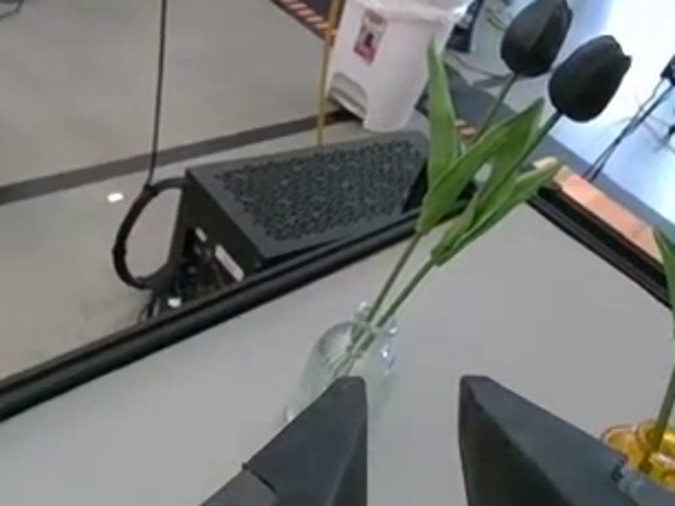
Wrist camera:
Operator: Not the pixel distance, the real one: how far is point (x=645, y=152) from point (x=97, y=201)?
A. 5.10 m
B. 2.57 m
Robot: B
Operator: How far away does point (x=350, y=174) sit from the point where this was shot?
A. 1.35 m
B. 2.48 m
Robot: A
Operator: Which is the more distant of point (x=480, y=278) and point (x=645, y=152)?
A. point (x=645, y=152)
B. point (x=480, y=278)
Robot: A
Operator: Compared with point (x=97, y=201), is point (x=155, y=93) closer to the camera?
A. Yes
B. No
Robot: B
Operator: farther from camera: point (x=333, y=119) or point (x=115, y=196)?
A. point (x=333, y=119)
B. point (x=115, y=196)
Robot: A
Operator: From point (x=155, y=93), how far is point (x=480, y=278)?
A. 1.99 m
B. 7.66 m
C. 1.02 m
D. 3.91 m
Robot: A
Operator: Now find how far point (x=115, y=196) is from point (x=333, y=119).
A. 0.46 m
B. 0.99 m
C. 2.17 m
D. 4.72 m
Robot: B
